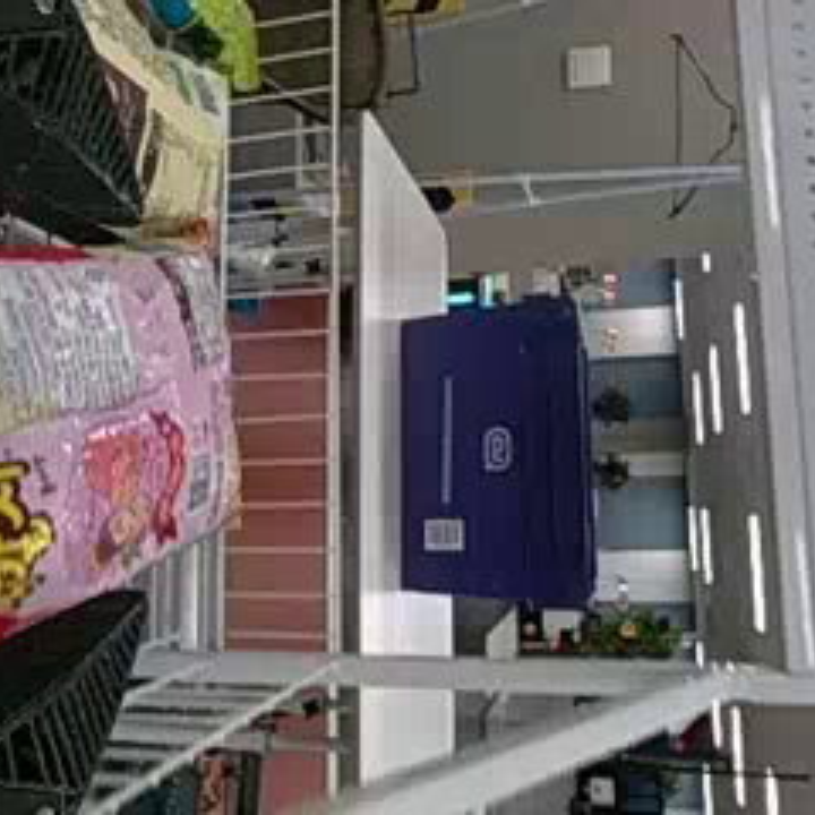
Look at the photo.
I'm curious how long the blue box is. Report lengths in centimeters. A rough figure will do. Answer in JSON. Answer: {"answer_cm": 49}
